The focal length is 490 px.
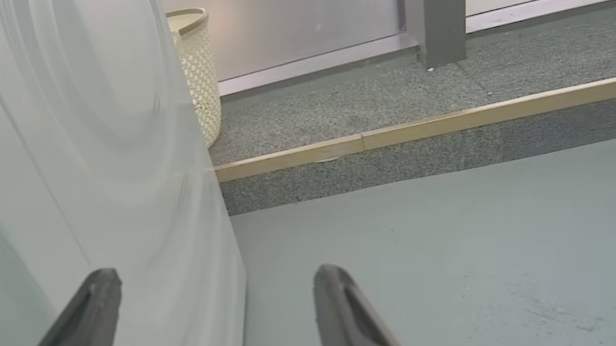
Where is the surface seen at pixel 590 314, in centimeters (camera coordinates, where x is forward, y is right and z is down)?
(72.0, 37.6, 19.3)

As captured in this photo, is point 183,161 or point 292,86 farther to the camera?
point 292,86

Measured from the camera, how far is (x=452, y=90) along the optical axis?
1.106 metres

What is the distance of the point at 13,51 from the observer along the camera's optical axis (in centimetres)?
27.4

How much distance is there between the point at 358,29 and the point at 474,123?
1.273ft

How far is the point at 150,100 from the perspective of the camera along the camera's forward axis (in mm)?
503

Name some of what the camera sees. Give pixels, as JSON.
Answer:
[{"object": "pale woven bin", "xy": [198, 69]}]

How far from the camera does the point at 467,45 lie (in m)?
1.248

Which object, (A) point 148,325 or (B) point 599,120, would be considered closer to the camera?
(A) point 148,325

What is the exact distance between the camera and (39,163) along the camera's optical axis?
0.282 metres

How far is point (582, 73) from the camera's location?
1054mm

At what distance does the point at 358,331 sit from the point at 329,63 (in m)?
1.172

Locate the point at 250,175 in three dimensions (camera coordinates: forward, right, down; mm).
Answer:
(1039, -122, 6)

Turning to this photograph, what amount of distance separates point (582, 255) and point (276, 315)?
0.475m

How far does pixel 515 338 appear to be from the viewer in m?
0.703

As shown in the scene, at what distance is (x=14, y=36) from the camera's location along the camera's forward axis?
0.279 metres

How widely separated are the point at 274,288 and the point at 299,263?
0.240ft

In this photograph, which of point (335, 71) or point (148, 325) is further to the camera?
point (335, 71)
